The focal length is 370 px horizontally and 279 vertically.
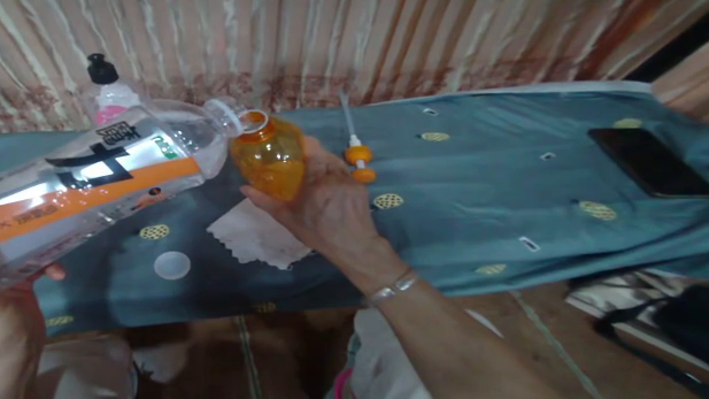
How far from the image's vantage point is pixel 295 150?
1.038 ft

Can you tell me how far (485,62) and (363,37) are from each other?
394 mm

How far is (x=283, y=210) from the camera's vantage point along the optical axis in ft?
1.063

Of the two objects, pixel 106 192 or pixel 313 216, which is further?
pixel 313 216

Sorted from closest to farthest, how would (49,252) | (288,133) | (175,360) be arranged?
(49,252) < (288,133) < (175,360)

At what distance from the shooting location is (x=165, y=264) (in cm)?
37.4

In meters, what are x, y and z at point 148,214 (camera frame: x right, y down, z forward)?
(-0.260, 0.028, 0.426)

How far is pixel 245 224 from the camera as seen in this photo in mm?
442

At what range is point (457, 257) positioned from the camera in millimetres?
500

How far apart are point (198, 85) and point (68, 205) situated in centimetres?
95.6

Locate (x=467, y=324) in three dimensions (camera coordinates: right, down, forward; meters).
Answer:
(0.074, 0.119, 0.326)

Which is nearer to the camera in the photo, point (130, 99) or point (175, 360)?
point (130, 99)

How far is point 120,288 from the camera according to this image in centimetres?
35.3

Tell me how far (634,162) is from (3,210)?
4.214 ft

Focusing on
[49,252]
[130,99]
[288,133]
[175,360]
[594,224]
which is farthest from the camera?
[175,360]

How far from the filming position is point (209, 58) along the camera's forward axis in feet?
2.984

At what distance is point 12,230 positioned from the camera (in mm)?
157

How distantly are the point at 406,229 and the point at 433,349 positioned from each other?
20.7 centimetres

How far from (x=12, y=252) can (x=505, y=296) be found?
100.8cm

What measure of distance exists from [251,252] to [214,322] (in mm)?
454

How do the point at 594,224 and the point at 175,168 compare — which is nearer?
the point at 175,168

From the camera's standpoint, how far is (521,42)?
1.161 meters

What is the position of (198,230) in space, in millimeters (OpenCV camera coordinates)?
(-186, 53, 424)
